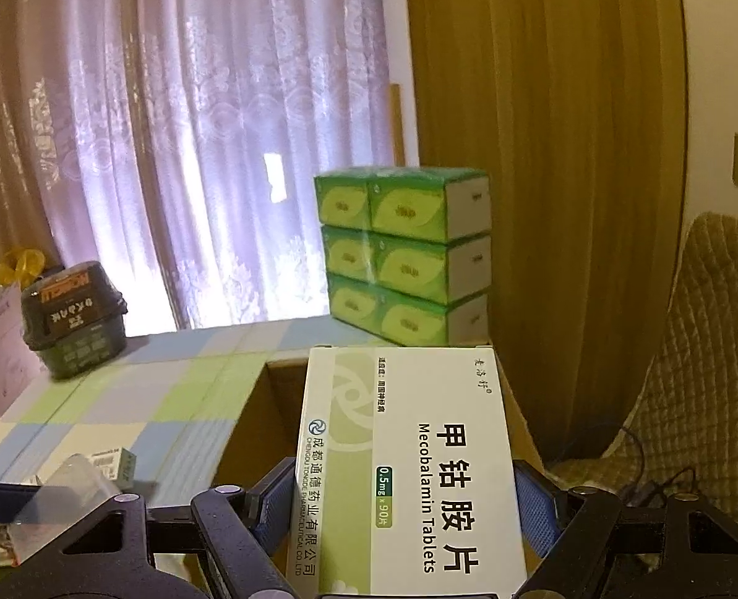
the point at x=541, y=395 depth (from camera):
87.9cm
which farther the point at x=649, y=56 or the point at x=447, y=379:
the point at x=649, y=56
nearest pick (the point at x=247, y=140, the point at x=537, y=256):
the point at x=537, y=256
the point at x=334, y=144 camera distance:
149.3cm
